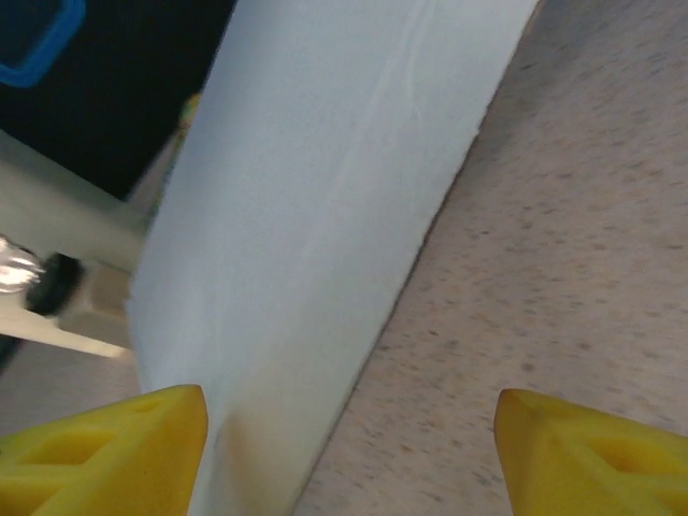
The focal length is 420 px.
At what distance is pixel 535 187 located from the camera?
216mm

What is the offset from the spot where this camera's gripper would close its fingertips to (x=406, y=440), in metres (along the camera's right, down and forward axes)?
(0.029, 0.053, 0.105)

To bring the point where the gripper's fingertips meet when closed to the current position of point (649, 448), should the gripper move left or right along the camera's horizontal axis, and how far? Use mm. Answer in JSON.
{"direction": "right", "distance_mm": 48}

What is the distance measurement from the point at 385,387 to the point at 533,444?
145 mm

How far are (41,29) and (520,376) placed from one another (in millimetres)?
577

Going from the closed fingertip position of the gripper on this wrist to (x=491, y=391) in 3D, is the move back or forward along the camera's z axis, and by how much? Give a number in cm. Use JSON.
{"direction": "forward", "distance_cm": 9.2}

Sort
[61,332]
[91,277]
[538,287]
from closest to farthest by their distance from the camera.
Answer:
[538,287]
[91,277]
[61,332]

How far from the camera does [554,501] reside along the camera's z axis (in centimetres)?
6.8

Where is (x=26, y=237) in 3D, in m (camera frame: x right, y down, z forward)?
(-0.227, -0.015, 0.295)

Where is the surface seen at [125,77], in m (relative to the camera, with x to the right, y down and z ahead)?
(-0.273, -0.224, 0.517)

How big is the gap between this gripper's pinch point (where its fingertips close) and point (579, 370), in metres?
0.12

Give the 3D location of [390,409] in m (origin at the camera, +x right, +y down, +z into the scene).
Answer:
(0.023, 0.076, 0.209)

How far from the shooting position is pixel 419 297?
22.8cm

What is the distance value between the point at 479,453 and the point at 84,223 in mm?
314

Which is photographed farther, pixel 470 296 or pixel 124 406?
pixel 470 296

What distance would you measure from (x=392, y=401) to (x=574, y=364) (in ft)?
0.28

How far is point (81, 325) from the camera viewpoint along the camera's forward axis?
11.21 inches

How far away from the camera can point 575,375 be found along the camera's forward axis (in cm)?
16.9

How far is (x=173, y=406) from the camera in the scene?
79 mm

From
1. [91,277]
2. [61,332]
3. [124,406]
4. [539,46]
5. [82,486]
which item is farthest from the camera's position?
[61,332]

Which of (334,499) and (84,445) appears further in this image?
(334,499)

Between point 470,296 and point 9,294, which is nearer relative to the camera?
point 470,296

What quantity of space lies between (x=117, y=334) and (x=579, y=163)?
0.32 metres

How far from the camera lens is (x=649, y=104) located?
200 millimetres

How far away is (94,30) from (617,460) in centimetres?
60.9

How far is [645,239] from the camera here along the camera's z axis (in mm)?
176

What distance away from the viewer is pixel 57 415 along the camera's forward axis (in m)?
0.40
